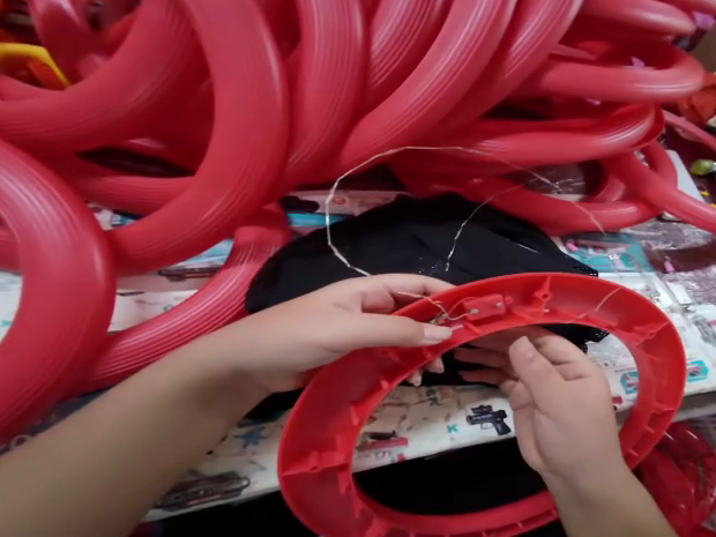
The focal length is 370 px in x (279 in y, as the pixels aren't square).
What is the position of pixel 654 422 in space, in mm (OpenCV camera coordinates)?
(232, 161, 229)

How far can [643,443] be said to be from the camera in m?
0.229

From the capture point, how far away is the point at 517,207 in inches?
13.15

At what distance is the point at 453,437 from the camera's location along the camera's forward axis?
240 mm

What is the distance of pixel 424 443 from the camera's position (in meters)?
0.240

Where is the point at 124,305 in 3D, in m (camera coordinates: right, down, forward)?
(-0.157, 0.038, 0.315)

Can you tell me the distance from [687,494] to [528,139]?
884 millimetres

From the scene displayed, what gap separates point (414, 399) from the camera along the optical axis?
257 mm

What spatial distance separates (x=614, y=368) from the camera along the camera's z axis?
0.267m

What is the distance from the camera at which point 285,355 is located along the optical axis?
0.179 m

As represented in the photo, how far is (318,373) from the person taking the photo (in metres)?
0.195

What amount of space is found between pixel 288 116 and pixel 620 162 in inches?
12.34

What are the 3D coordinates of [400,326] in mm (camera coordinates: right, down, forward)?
(20, 37, 178)

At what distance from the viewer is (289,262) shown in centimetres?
31.7
